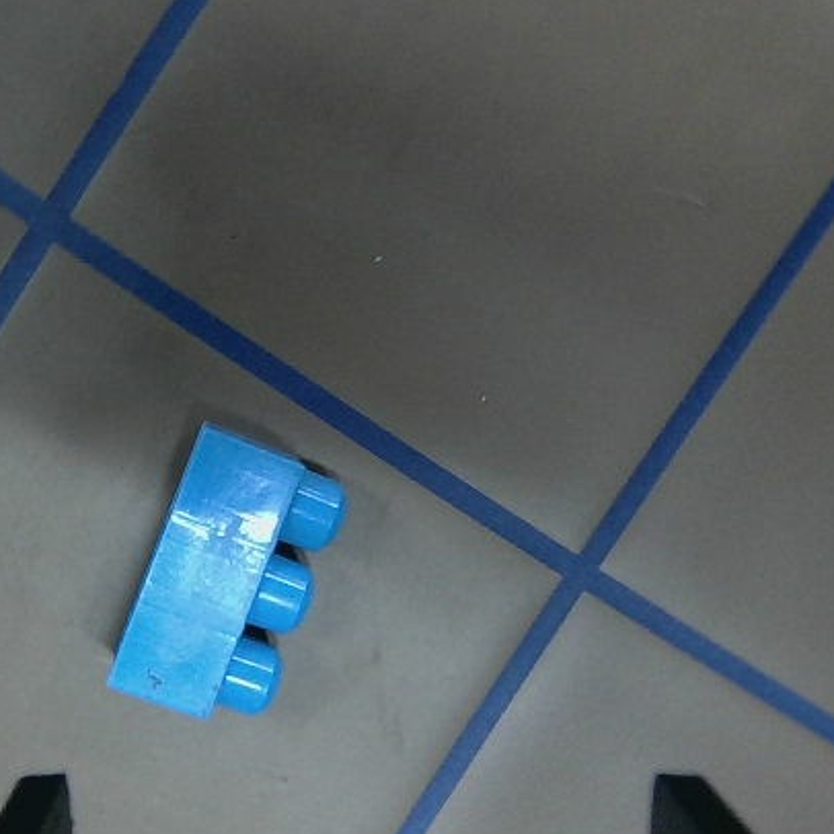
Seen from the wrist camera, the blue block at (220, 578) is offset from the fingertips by 3.8 cm left.
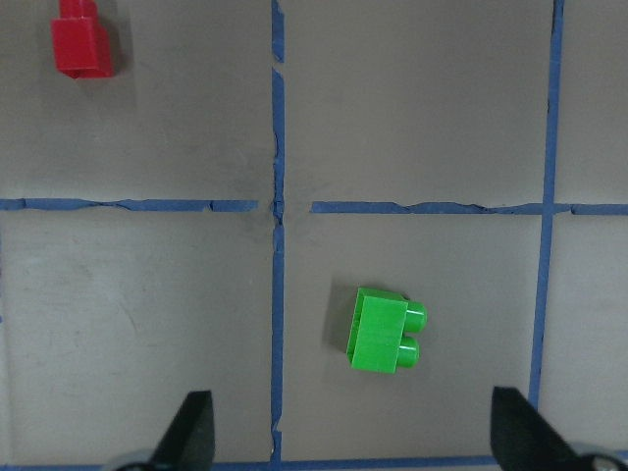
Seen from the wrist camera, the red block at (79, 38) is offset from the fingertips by 18.7 cm left.
